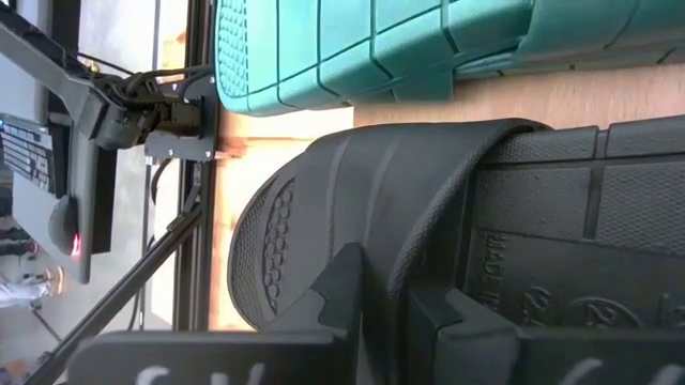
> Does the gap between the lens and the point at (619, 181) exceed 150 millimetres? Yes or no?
no
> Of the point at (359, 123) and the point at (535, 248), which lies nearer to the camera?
the point at (535, 248)
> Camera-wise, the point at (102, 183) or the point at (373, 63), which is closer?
the point at (373, 63)
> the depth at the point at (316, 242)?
123 millimetres
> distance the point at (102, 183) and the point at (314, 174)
803 millimetres
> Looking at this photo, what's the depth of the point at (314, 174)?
135 millimetres
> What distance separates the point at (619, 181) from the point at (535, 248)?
23 millimetres
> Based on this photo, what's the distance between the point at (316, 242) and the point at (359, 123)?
104 millimetres
